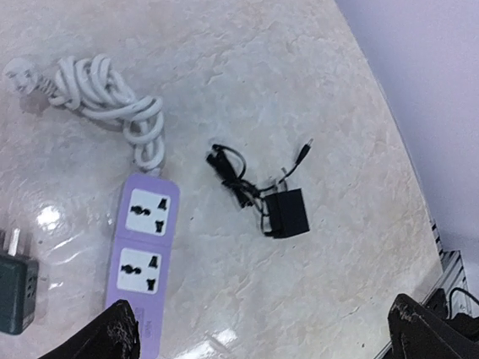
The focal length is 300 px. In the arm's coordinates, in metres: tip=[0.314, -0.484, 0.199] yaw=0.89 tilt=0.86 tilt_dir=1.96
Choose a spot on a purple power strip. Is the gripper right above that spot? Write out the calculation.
Purple power strip: at (150, 198)
Going straight down, the gripper lands at: (165, 278)
Offset right in the image ≈ -0.015 m
Offset up in the image ≈ 0.066 m
Image right, in the arm's axes = (cos(yaw), sin(yaw)) = (cos(0.89), sin(0.89)) = (0.629, 0.777)
Image up, in the arm's axes = (-sin(yaw), cos(yaw)) = (-0.777, 0.629)
Move = offset right * image right + offset up * image up = -0.015 * (0.629, 0.777) + 0.066 * (-0.777, 0.629) = (-0.061, 0.030) m
Target = tip + move = (0.314, -0.484) + (-0.061, 0.030) = (0.253, -0.454) m
Length of the move = sqrt((-0.061)^2 + 0.030^2) = 0.068 m
Lined up (within 0.02 m)? 0.068 >= 0.02, so no
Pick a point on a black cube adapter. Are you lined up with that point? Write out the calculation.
Black cube adapter: at (12, 272)
Going straight down, the gripper lands at: (165, 278)
Offset right in the image ≈ -0.122 m
Offset up in the image ≈ -0.002 m
Image right, in the arm's axes = (cos(yaw), sin(yaw)) = (cos(0.89), sin(0.89)) = (0.629, 0.777)
Image up, in the arm's axes = (-sin(yaw), cos(yaw)) = (-0.777, 0.629)
Move = offset right * image right + offset up * image up = -0.122 * (0.629, 0.777) + (-0.002) * (-0.777, 0.629) = (-0.075, -0.096) m
Target = tip + move = (0.314, -0.484) + (-0.075, -0.096) = (0.239, -0.580) m
Length of the move = sqrt((-0.075)^2 + (-0.096)^2) = 0.122 m
Lined up (within 0.02 m)? 0.122 >= 0.02, so no
